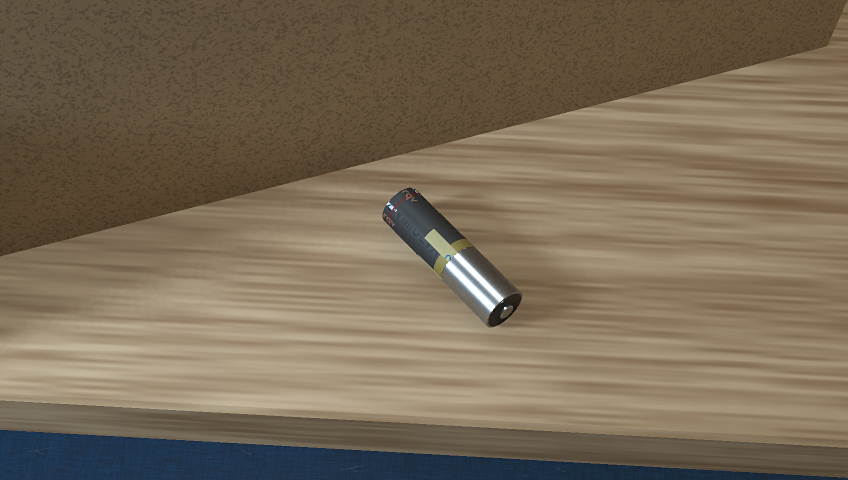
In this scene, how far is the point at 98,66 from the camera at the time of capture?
1.170ft

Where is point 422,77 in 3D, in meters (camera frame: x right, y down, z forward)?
(-0.001, -0.065, 0.415)

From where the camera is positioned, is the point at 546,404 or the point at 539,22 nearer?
the point at 546,404

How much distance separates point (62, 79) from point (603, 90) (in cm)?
23.0

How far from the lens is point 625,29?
43.2cm

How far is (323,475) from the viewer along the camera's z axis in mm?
1131

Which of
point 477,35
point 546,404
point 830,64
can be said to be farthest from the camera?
point 830,64

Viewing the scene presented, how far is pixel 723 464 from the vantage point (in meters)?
0.39

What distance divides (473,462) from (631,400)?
785mm

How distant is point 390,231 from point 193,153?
85mm

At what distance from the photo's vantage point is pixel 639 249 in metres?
0.42

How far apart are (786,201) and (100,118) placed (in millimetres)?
279

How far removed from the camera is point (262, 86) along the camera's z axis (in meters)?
0.39

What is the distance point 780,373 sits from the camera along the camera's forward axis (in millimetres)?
387

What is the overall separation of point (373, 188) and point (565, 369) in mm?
114

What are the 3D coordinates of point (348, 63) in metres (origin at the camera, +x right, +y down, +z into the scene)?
(-0.029, -0.068, 0.395)

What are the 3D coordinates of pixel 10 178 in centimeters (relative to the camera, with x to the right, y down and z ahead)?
(-15.4, -2.3, 38.4)

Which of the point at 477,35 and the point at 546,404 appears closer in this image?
the point at 546,404

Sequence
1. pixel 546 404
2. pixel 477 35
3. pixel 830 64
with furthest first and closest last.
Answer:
pixel 830 64, pixel 477 35, pixel 546 404

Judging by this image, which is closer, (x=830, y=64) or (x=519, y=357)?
(x=519, y=357)

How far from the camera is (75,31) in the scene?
13.46 inches

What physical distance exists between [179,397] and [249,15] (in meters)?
0.14

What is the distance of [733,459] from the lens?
385 mm
